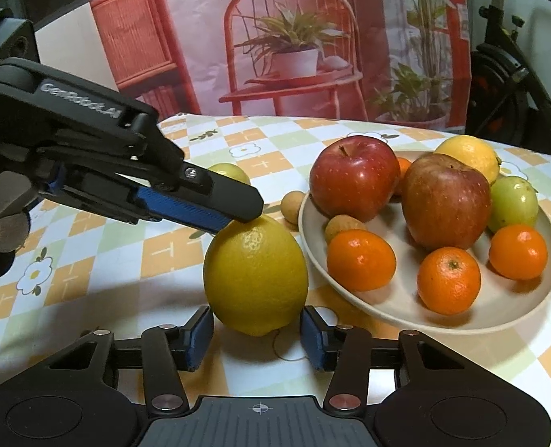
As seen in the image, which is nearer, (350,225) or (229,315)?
(229,315)

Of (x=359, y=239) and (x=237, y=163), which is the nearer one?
(x=359, y=239)

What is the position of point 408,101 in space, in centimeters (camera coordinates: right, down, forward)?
(47.7, -44.0, 94.4)

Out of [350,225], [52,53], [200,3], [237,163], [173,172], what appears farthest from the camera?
[52,53]

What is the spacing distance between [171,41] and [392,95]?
2.376 ft

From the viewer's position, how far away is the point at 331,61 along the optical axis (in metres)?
0.823

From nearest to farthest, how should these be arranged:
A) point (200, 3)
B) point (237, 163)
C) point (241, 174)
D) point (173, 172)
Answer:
1. point (173, 172)
2. point (241, 174)
3. point (237, 163)
4. point (200, 3)

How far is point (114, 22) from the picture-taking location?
1.991ft

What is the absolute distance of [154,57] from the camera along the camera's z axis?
70.2 cm

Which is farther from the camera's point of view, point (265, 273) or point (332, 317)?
point (332, 317)

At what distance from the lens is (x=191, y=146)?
1.424 ft

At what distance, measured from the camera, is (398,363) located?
0.260 ft

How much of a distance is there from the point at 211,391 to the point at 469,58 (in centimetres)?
129.3

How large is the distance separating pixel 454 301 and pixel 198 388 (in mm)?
143

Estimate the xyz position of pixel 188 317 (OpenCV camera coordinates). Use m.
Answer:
(-0.056, 0.060, 0.183)

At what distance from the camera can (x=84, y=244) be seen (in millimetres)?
275

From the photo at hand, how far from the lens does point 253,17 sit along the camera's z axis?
0.701 meters

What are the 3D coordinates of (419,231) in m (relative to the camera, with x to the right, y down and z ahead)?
(0.088, 0.004, 0.170)

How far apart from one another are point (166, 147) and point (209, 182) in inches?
1.07

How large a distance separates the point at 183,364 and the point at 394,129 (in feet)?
1.292

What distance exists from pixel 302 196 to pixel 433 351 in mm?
171

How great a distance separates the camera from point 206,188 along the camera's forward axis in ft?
0.425

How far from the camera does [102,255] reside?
9.95 inches
